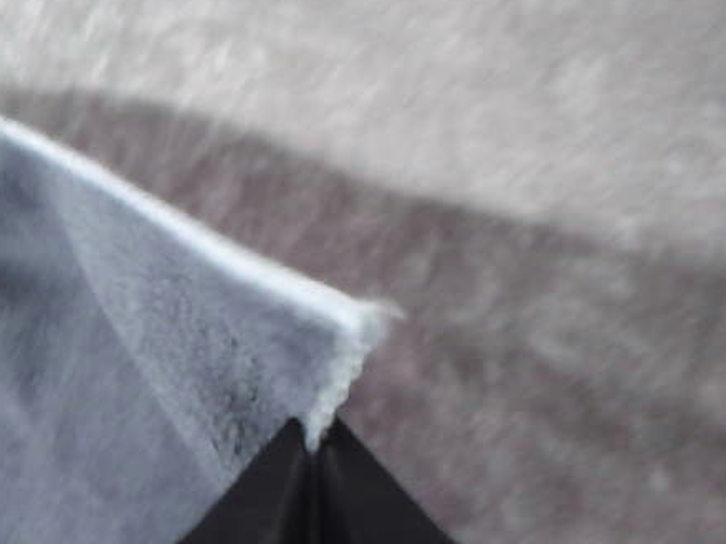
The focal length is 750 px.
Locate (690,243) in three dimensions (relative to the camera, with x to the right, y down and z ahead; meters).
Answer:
(0.057, -0.005, 0.137)

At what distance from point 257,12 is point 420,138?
74 millimetres

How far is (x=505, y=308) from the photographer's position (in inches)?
6.00

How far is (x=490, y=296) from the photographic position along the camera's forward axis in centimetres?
15.4

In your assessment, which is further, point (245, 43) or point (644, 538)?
point (245, 43)

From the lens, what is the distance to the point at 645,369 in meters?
0.136

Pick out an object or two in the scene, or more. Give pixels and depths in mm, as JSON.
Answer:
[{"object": "cloth", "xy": [68, 417], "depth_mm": 215}]

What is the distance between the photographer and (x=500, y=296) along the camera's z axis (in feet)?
0.503

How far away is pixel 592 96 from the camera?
0.152 m

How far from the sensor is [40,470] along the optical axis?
0.713 ft

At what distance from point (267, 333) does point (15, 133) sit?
14.1 centimetres

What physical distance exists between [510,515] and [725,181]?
0.071 meters

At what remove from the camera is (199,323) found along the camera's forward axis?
0.575 ft

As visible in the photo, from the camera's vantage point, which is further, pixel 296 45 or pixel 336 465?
pixel 296 45

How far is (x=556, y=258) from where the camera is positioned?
0.149 meters

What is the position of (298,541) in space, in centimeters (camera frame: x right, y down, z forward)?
(-0.9, 3.6, 10.1)

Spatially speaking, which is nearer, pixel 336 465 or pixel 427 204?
pixel 336 465
